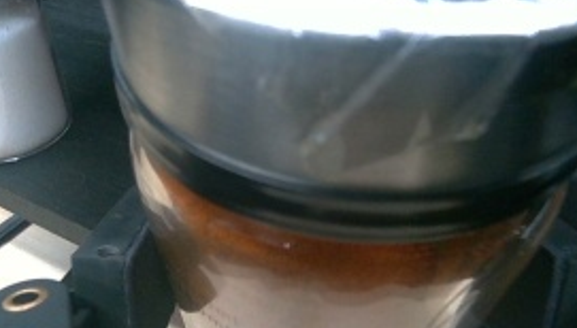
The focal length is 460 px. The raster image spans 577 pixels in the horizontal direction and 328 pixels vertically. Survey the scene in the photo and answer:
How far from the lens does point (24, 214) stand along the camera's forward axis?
168 mm

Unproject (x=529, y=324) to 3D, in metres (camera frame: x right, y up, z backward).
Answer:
(0.040, -0.027, -0.077)

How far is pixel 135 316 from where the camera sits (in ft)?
0.23

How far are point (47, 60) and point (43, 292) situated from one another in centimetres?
13.9

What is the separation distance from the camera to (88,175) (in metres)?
0.17

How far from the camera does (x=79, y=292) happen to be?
68mm

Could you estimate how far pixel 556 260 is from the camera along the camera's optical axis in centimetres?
7.2

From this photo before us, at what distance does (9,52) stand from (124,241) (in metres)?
0.12

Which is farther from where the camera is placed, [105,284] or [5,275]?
[5,275]

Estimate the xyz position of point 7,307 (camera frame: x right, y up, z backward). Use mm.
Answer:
(-38, -20, -61)

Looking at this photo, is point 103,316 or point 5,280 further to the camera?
point 5,280

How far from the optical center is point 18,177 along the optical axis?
0.17 meters

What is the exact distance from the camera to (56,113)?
0.18m

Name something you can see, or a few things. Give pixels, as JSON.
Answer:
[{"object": "spice jar", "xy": [337, 271]}]

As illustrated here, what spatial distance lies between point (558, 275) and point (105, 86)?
0.21 metres

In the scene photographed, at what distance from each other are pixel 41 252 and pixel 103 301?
31.3 cm

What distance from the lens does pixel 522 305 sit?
80 mm

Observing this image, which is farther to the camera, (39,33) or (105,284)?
(39,33)
